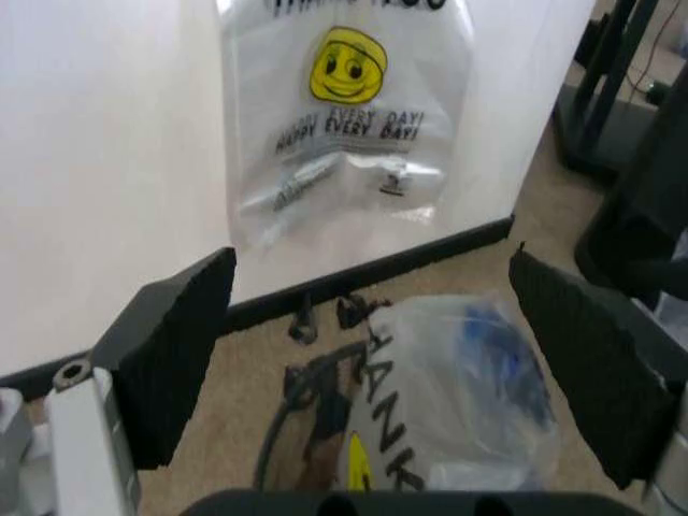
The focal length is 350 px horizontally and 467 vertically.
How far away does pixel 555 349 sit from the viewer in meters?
0.102

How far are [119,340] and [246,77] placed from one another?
32.8 centimetres

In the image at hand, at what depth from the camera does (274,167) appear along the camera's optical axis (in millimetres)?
448

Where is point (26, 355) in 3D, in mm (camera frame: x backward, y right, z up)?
(-500, -458, -102)

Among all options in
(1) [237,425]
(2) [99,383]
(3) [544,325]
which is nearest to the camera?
(2) [99,383]

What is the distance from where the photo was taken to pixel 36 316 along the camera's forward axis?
475 millimetres

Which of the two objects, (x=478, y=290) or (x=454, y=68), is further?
(x=478, y=290)

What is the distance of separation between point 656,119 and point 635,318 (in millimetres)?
846

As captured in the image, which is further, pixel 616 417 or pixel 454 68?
pixel 454 68

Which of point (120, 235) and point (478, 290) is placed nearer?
point (120, 235)

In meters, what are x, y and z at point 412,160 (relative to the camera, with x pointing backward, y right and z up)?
(-0.515, 0.103, 0.111)

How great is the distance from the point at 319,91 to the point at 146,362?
423 millimetres

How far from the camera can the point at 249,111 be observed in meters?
0.382

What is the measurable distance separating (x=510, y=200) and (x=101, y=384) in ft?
2.903

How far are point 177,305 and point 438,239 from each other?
0.735 m

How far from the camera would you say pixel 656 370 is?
0.074m

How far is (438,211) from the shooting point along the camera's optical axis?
0.724 meters

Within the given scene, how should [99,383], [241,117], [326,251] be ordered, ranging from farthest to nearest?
[326,251] > [241,117] > [99,383]

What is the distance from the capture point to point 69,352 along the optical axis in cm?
52.5

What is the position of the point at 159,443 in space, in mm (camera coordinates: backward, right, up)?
(-78, -41, -31)

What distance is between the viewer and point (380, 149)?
50.9cm

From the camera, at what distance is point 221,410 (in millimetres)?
564

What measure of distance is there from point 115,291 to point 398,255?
51.0cm
